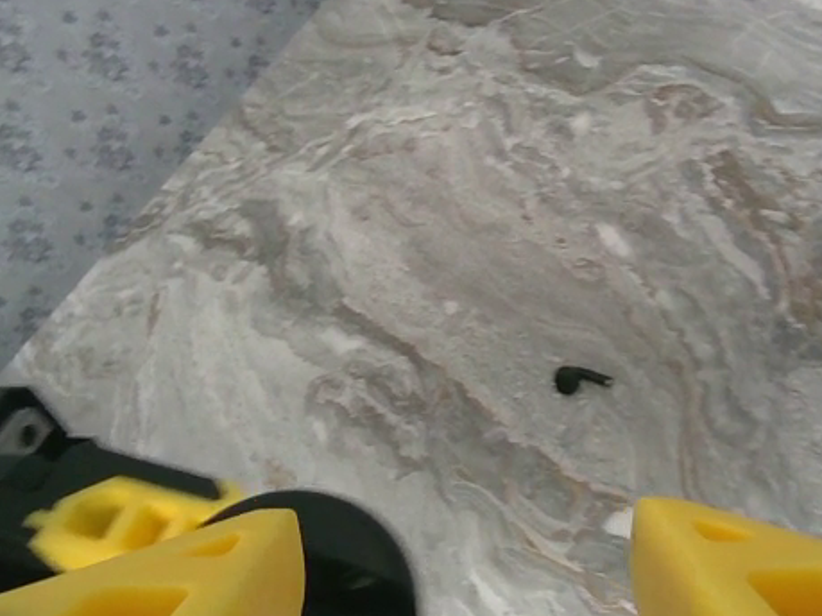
- am i left of the case lid at (339, 548)
Format: JSON
- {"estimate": false}
- What is the projected distance from the fingertips to the case lid at (339, 548) along the approach direction? Measure in centimetres. Format: JSON
- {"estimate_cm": 2.7}
